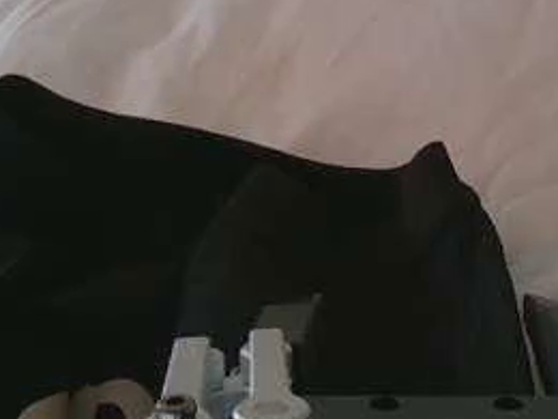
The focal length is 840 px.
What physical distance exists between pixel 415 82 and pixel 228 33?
0.412ft

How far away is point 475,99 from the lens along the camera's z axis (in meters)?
0.32

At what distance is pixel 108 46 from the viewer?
465 millimetres

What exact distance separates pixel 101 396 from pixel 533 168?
0.523 ft

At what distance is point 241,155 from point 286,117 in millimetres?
55

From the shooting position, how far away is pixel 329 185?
278 mm

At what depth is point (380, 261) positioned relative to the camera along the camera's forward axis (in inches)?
10.05

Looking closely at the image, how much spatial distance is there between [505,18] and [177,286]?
0.575ft

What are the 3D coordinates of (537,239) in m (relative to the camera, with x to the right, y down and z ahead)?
(0.083, 0.010, 0.264)

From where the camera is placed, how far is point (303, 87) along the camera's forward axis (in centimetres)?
36.6

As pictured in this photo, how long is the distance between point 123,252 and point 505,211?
0.445 ft

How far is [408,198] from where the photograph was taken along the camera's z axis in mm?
263

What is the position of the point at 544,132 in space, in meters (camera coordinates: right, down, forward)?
(0.095, -0.027, 0.292)

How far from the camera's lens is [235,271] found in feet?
0.85

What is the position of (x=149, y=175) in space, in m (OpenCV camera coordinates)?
(-0.046, -0.013, 0.315)

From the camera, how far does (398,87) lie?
1.116 ft

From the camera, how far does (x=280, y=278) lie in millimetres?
257
